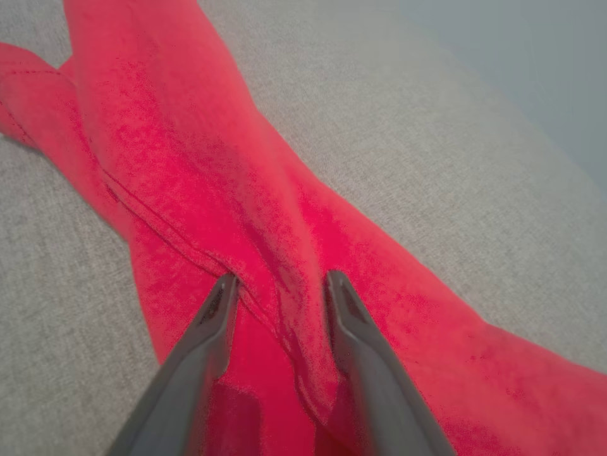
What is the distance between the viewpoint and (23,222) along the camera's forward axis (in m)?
0.103

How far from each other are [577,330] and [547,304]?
17 millimetres

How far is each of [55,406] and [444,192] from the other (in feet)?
0.588

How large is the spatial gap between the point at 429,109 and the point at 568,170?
100 mm

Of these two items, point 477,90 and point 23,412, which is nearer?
point 23,412

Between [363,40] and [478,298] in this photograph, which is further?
[363,40]

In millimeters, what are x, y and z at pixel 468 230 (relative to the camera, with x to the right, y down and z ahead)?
(79, 1, 156)

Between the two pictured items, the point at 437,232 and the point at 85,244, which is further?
the point at 437,232

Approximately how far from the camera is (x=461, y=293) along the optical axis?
0.136 meters

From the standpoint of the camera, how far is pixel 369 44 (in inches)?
8.93

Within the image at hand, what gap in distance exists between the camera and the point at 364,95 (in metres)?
0.189

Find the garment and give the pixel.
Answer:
(176, 159)

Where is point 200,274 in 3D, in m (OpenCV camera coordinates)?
(-0.034, 0.015, 0.100)

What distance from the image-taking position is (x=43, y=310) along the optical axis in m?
0.092

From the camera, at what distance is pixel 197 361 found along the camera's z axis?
0.066 metres

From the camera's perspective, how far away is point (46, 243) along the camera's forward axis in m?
0.101

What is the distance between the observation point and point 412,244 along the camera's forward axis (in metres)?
0.140

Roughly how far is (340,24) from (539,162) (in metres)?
0.166
